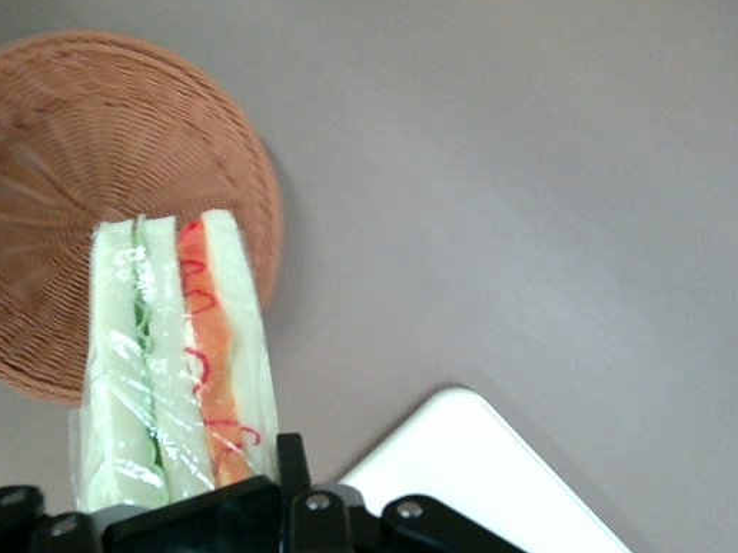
What's the 3D distance the cream tray seen at 509,496 to the spot at pixel 624,137? Give it in cm. Round it.
Roughly 34 cm
Let me know the depth of the cream tray seen at 509,496. Give it in cm. Round it.
Roughly 51 cm
Answer this for the image: the sandwich seen at 173,353 closer to the camera than the basket seen at 25,180? Write 1 for yes and 0 for no.
1
Range to the spot at pixel 222,193? Give it in cm. Round it.
Roughly 46 cm
Depth estimate for the spot at pixel 454,137, please. Give it in cm. Round it.
Roughly 48 cm
What's the depth to the spot at pixel 202,260? Give it in cm. Round it.
Roughly 20 cm
Tell me how far into the scene the spot at pixel 624,137 sits, measured from the camera. Give it in cm. Round it.
Roughly 49 cm
How much distance separates the camera from the spot at pixel 459,400? Give it in cm. Round it.
Roughly 50 cm
